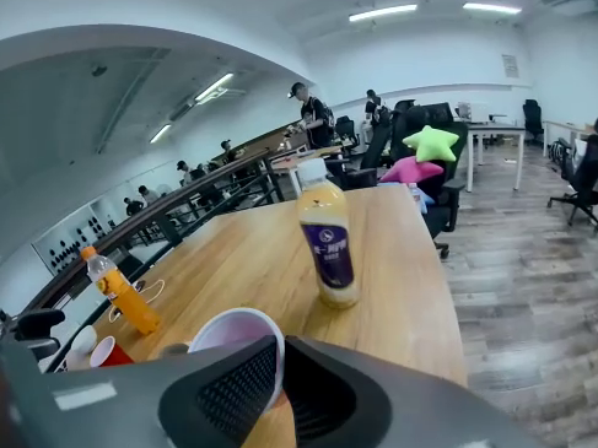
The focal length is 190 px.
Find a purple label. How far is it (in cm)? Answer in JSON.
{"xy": [327, 242], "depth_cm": 21.6}
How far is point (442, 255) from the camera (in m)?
1.15
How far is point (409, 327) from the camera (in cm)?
21.4
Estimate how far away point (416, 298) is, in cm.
24.3
